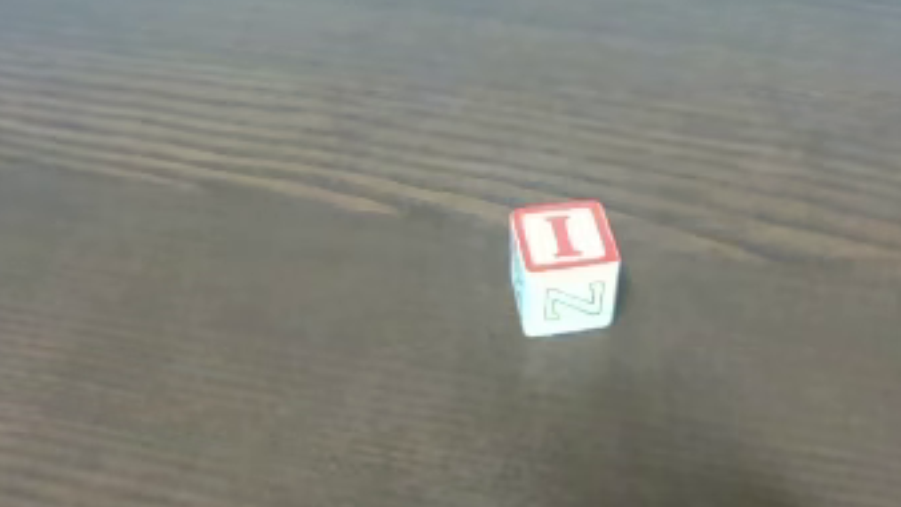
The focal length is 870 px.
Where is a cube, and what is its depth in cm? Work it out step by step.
Location: (563, 257)
Edges: (558, 203), (573, 330)
Size in pixels = √((573 − 558)² + (330 − 203)²) = 128 px
Actual size ≈ 4.1 cm
Distance from the camera = focal length × actual size ÷ size in pixels = 870 × 4.1 ÷ 128 = 27.9 cm
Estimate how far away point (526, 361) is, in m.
0.277
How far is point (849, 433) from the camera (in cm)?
26.5
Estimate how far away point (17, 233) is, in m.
0.302
